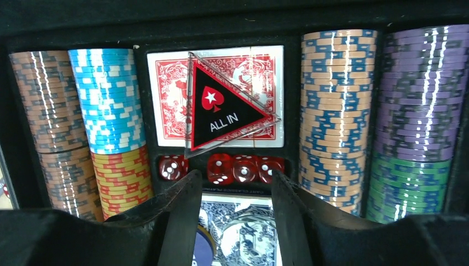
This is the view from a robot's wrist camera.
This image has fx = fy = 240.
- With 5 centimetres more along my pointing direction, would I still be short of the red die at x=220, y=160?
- no
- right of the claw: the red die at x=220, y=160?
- no
